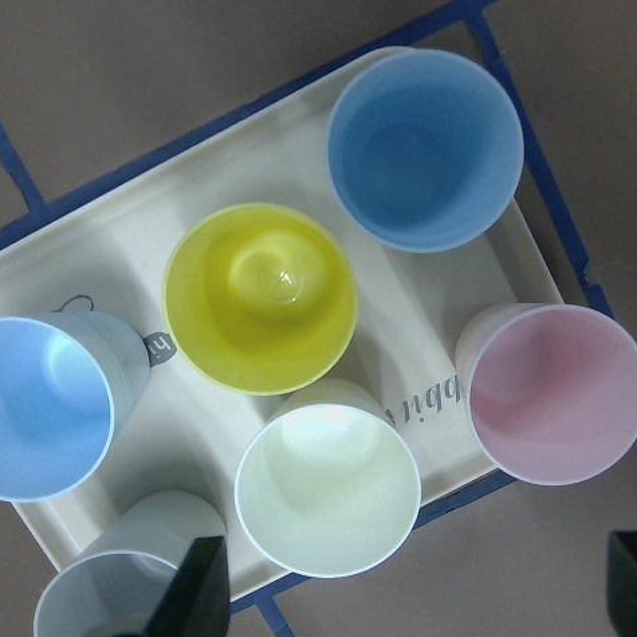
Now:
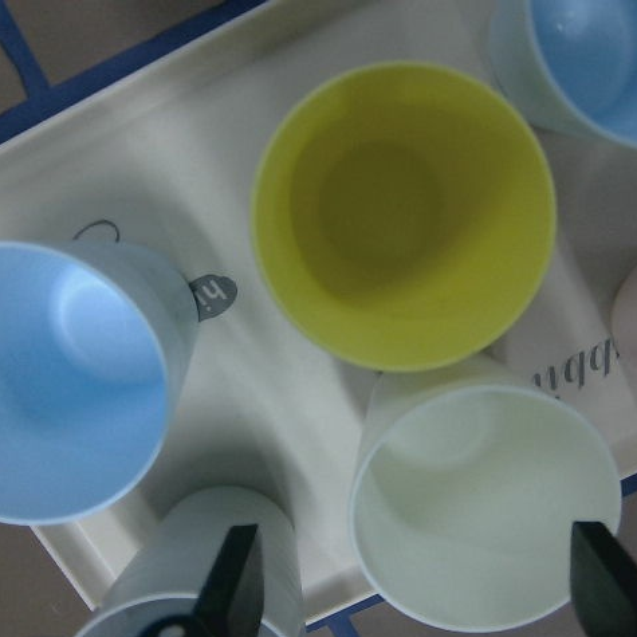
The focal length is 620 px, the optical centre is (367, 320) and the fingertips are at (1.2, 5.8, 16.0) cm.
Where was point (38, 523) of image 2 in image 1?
[18, 501]
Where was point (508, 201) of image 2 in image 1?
[341, 283]
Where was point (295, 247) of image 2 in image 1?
[208, 314]
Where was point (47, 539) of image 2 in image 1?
[26, 515]
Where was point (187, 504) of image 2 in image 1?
[142, 504]
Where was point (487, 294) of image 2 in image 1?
[330, 343]
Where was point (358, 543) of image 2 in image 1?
[242, 514]
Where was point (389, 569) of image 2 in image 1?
[271, 536]
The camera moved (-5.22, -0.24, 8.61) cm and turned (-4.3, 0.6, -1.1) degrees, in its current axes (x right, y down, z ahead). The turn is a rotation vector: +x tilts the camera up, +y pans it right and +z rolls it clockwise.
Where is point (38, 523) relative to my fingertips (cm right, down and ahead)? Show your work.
Same point in image 1: (18, 501)
Lens distortion: small
With the camera's turn undone = (18, 501) rotated by (4.3, -0.6, 1.1) degrees = (13, 446)
Shift in y = 446 − 523 = -77 px
Pixels from centre = 446 − 320 = 126 px
Depth = (focal length × move down − pixels from centre × move ahead) / shift = (620 × (-0.24) − 126 × 8.61) / (-77) = (-148.8 − 1084.86) / (-77) = -1233.66 / (-77) = 16.0 cm
Right of the camera = (x − centre x) × depth / focal length = (38 − 367) × 16.0 / 620 = -8.5 cm
Down from the camera = (y − centre y) × depth / focal length = (523 − 320) × 16.0 / 620 = 5.2 cm
Offset = (right, down, depth) − fingertips = (-8.5, 5.2, 16.0) − (1.2, 5.8, 16.0) = (-9.7, -0.6, 0.0) cm
If I closed now, would that point be between the fingertips? no
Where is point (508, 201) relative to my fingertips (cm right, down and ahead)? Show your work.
Same point in image 1: (341, 283)
Lens distortion: small
With the camera's turn undone = (341, 283) rotated by (4.3, -0.6, 1.1) degrees = (335, 235)
Shift in x = 335 − 508 = -173 px
Pixels from centre = 335 − 367 = -32 px
Depth = (focal length × move right − pixels from centre × move ahead) / shift = (620 × (-5.22) − (-32) × 8.61) / (-173) = (-3236.4 − (-275.52)) / (-173) = -2960.88 / (-173) = 17.1 cm
Right of the camera = (x − centre x) × depth / focal length = (508 − 367) × 17.1 / 620 = 3.9 cm
Down from the camera = (y − centre y) × depth / focal length = (201 − 320) × 17.1 / 620 = -3.3 cm
Offset = (right, down, depth) − fingertips = (3.9, -3.3, 17.1) − (1.2, 5.8, 16.0) = (2.7, -9.1, 1.1) cm
If I closed now, would that point be between the fingertips? no
